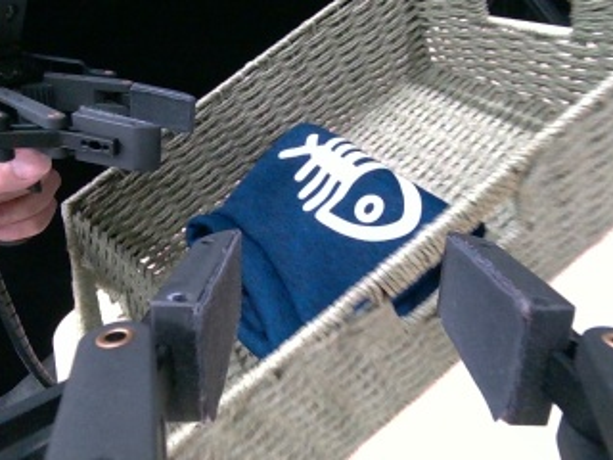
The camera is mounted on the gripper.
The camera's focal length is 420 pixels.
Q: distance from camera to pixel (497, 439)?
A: That's 22.8 centimetres.
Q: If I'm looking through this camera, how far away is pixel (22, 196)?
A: That's 24.5 centimetres.
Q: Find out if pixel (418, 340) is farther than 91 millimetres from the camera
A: yes
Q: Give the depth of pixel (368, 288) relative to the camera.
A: Around 17.9 centimetres.
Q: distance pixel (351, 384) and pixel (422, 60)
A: Estimated: 37.0 centimetres.
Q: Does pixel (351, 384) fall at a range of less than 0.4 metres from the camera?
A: yes
